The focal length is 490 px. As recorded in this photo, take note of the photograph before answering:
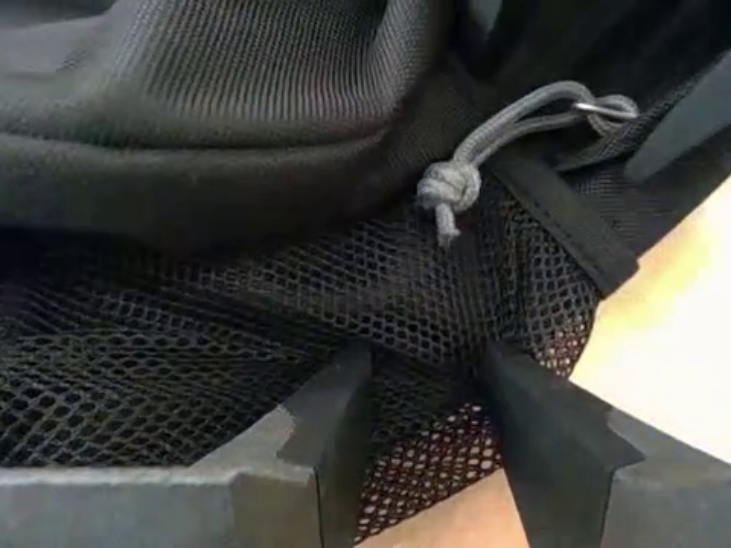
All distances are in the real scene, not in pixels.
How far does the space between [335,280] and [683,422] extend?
0.265 ft

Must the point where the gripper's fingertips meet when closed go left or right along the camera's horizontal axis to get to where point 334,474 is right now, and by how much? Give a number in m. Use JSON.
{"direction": "left", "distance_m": 0.019}

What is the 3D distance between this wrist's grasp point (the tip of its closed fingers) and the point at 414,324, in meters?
0.01

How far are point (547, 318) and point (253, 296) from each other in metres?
0.06

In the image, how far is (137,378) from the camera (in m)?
0.10

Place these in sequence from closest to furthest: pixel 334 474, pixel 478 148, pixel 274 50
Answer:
1. pixel 334 474
2. pixel 274 50
3. pixel 478 148

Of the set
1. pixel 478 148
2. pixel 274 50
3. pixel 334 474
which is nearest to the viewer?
pixel 334 474

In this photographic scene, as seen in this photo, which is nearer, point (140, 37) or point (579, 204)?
point (140, 37)

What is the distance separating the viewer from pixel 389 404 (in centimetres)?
10.1

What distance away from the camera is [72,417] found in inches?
3.80

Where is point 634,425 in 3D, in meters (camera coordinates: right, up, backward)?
(0.037, -0.021, -0.066)

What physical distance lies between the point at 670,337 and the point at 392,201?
71 mm

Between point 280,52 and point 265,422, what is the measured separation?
2.51 inches

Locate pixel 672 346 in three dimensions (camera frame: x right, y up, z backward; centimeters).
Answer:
(7.0, -1.7, -10.9)

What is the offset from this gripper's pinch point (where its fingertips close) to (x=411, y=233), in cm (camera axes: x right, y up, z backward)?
(-0.4, 2.9, 0.0)

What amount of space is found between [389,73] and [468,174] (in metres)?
0.03

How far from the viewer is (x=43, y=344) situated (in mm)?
99

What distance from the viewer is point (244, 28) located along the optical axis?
86mm

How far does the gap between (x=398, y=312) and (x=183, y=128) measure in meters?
0.05

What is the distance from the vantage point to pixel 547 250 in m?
0.11

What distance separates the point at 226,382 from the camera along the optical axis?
102 millimetres

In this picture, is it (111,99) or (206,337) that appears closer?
(111,99)

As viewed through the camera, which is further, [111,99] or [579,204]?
[579,204]

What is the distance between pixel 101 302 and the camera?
0.335 feet

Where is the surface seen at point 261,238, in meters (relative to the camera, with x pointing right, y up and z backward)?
(-0.022, 0.007, -0.103)

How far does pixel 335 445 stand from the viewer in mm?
66

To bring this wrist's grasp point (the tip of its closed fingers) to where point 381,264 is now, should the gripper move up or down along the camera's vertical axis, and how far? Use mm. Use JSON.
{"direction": "up", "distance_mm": 22}
